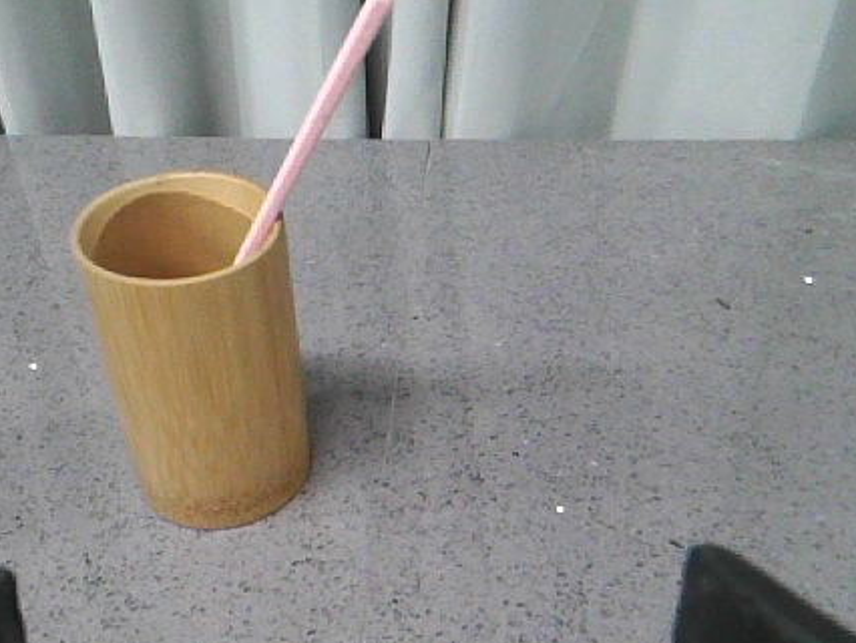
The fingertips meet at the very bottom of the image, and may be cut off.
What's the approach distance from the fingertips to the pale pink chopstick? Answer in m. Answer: 0.239 meters
